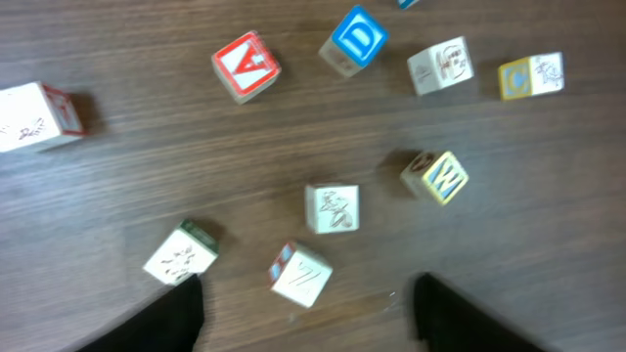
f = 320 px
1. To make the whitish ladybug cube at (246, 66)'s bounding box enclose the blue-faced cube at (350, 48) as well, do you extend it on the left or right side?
Right.
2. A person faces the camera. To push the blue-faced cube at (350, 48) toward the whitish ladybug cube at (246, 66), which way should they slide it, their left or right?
Right.
